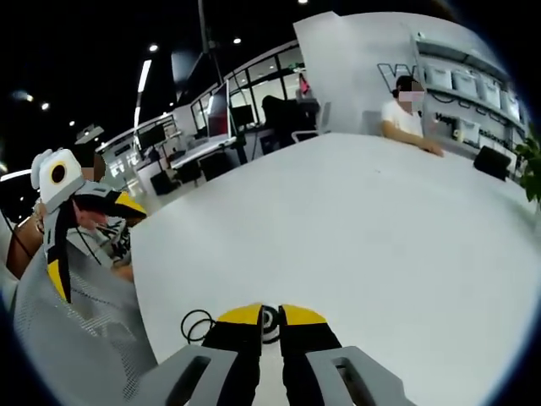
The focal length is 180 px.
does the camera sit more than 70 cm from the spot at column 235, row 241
No
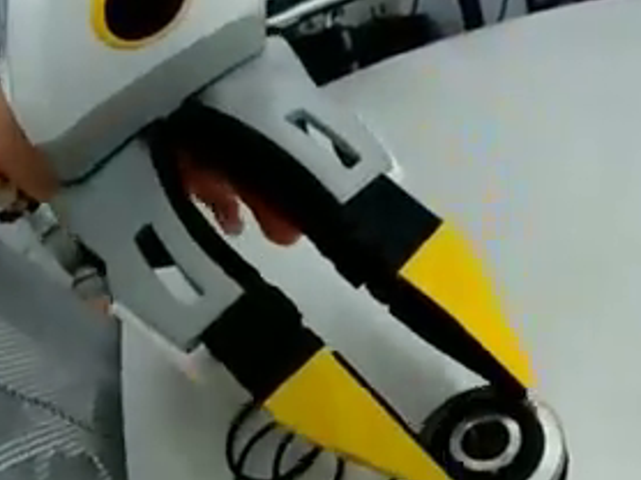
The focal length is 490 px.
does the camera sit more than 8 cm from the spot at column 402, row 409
Yes
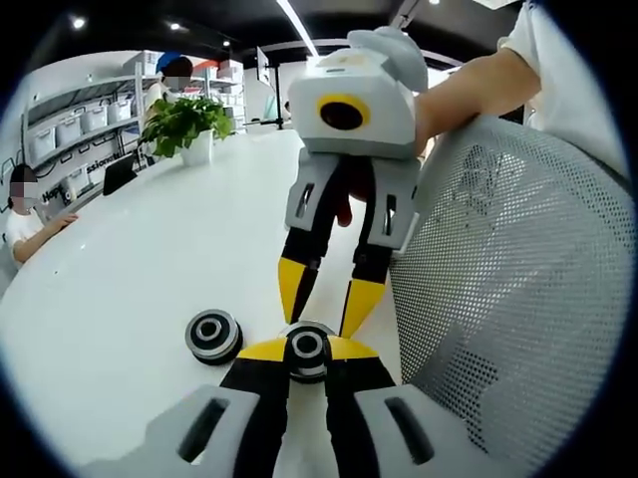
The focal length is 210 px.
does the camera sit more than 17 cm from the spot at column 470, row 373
No
